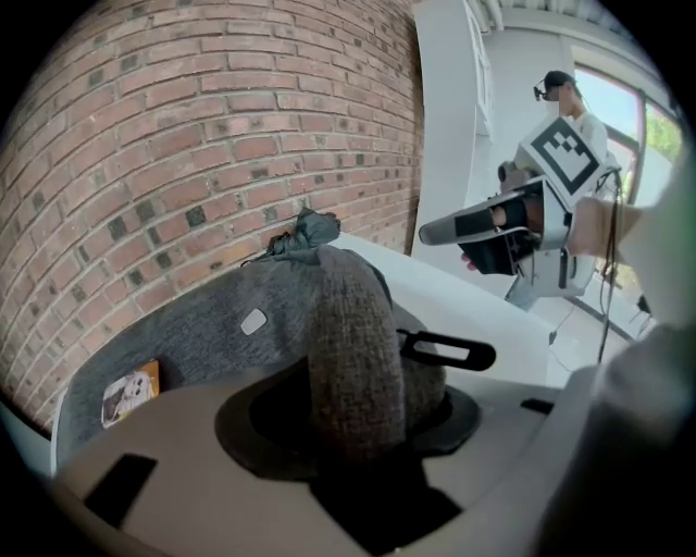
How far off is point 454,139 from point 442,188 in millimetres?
251

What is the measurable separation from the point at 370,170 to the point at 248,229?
0.498 meters

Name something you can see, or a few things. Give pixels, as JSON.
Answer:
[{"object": "strap", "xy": [353, 349]}]

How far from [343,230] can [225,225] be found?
1.306 ft

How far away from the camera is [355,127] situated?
44.3cm

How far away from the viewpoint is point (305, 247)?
1.395ft

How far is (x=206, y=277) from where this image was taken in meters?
0.343

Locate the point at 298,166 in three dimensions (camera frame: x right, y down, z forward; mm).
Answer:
(-134, -307, 394)

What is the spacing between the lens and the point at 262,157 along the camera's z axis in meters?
0.321

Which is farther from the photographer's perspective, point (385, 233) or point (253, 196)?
point (385, 233)

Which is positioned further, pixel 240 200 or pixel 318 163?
pixel 318 163

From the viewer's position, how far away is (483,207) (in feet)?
0.380

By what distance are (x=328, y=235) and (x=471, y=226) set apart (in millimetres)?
385

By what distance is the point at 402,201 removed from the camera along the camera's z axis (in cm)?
82.8

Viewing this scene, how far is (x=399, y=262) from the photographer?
1.250 ft

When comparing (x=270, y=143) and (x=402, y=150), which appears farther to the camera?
(x=402, y=150)

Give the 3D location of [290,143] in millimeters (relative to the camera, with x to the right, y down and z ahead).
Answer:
(-147, -355, 347)

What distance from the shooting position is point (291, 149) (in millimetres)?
359
